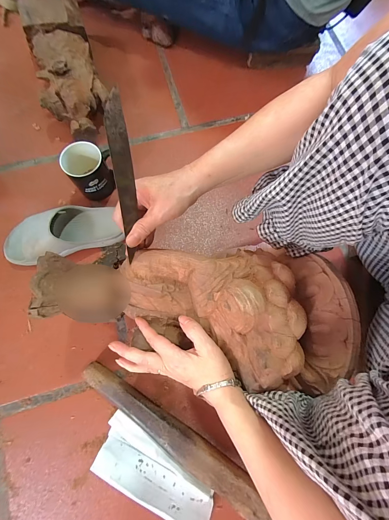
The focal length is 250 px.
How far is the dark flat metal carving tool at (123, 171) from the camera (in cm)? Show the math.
Edges: (110, 94), (133, 225)
Actual size across the view ~ 15.1 cm
Apparent size = sqrt((133 - 110)**2 + (225 - 94)**2) = 133 px
Depth = focal length * actual size / apparent size = 250 * 15.1 / 133 = 28.4 cm
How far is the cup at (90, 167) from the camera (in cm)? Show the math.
Edges: (68, 145), (111, 195)
Actual size across the view ~ 13.7 cm
Apparent size = sqrt((111 - 68)**2 + (195 - 145)**2) = 66 px
Depth = focal length * actual size / apparent size = 250 * 13.7 / 66 = 51.9 cm
